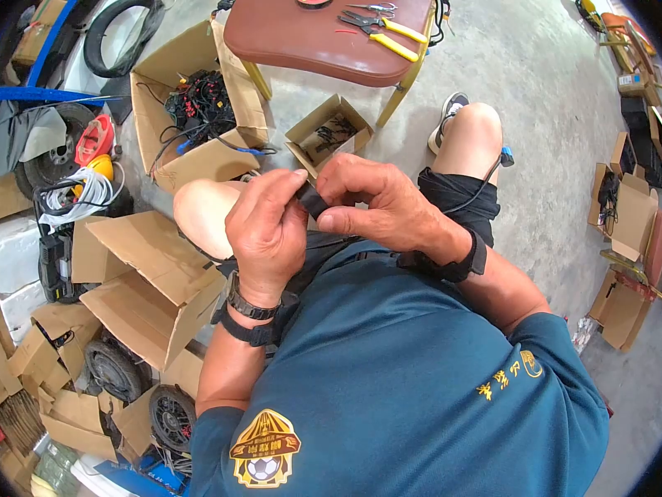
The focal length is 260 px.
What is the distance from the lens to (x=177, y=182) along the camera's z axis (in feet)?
1.979

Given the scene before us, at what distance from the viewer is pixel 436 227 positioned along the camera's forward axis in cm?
23.3

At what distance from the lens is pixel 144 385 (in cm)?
90.5

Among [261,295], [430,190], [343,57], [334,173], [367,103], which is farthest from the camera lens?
[367,103]

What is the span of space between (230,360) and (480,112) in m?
0.556

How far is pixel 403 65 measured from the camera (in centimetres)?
34.6

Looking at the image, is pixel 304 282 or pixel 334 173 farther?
pixel 304 282

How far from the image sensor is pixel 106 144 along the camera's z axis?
0.695m

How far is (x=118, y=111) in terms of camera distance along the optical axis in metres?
0.725

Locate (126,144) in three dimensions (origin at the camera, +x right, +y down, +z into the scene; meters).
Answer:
(-0.936, -0.490, 0.814)

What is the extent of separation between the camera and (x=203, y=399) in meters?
0.276

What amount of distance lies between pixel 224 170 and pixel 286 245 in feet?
1.677

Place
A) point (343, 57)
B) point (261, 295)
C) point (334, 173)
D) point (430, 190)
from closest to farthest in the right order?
point (334, 173) → point (261, 295) → point (343, 57) → point (430, 190)

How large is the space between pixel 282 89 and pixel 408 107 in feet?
1.457

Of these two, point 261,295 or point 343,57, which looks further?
point 343,57

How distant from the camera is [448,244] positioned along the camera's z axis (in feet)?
0.790

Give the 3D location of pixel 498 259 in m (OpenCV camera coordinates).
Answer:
(0.203, 0.012, 0.261)

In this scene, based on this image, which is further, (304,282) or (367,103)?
(367,103)

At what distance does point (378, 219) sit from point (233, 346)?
222mm

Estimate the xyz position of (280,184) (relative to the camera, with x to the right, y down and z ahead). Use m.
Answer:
(-0.042, -0.054, 0.208)

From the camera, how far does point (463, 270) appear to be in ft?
0.842

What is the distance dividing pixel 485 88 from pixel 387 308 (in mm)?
1000

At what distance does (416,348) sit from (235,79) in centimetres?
68.6
